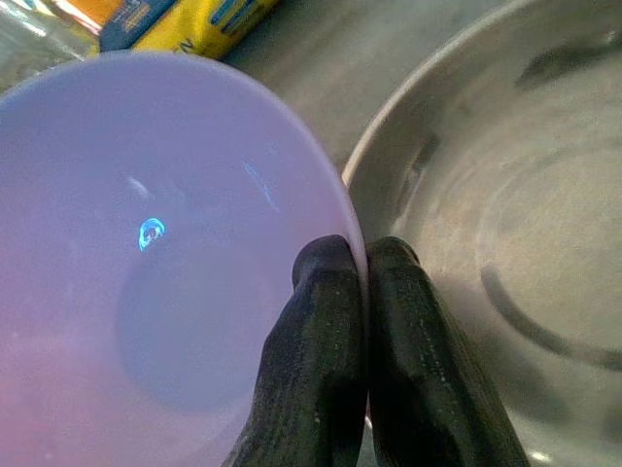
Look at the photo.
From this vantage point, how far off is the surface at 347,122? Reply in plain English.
0.210 m, roughly.
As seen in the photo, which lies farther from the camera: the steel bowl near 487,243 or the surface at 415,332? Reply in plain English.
It would be the steel bowl near 487,243.
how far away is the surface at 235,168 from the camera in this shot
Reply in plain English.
Looks like 0.125 m.
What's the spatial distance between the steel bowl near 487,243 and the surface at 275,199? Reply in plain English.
It's about 0.074 m.
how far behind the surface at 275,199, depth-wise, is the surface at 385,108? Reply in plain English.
By about 0.028 m.
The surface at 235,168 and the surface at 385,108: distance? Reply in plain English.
About 0.065 m, straight-line.
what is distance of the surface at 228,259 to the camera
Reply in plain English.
Close to 0.135 m.
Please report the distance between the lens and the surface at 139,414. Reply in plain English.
It's roughly 0.132 m from the lens.
